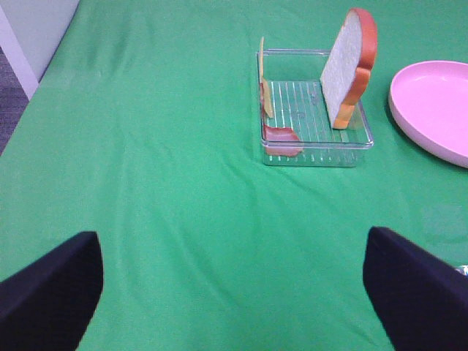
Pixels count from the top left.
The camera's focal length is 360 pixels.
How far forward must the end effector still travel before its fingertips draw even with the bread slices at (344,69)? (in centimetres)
38.0
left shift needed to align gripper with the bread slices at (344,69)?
nope
